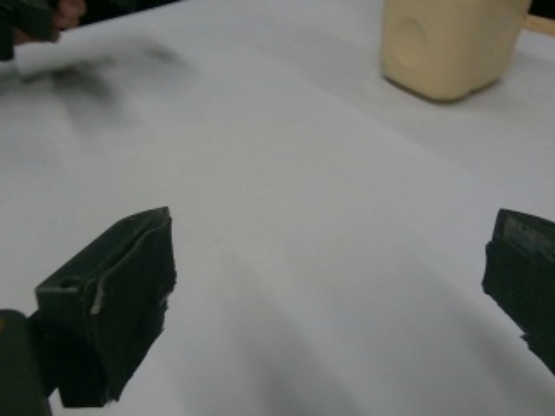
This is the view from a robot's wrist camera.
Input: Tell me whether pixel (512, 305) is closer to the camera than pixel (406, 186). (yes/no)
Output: yes
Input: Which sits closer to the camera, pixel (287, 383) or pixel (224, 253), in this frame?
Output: In this photo, of pixel (287, 383) and pixel (224, 253), the one closer to the camera is pixel (287, 383).
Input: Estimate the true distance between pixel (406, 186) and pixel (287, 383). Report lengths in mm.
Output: The 3D distance between pixel (406, 186) and pixel (287, 383) comes to 133 mm.
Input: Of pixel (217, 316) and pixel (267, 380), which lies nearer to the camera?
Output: Weighing pixel (217, 316) against pixel (267, 380) for camera distance, the nearer is pixel (267, 380).
